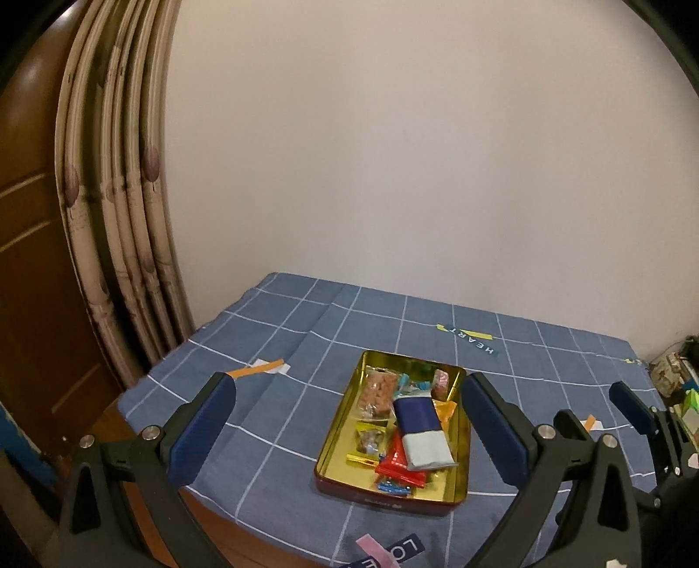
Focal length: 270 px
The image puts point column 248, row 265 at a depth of 82.0 cm.
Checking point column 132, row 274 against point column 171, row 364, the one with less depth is point column 171, row 364.
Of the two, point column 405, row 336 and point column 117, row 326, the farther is point column 117, row 326.
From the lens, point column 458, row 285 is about 64.6 cm away.
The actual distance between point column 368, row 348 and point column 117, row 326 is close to 89.6 cm.
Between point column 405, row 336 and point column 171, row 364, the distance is 47.6 cm.
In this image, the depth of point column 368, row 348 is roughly 51.6 cm.
